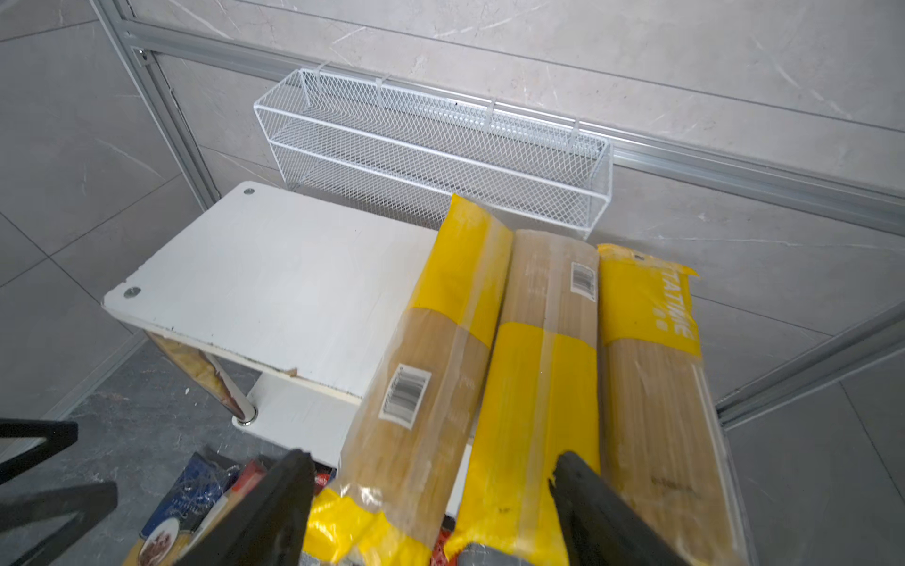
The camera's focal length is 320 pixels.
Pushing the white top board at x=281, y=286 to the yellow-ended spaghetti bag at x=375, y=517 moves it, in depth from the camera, closer
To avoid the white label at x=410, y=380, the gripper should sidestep right.
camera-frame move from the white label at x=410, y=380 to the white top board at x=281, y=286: 129mm left, 59mm up and 88mm forward
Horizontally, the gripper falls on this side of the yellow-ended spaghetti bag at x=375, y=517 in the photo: right
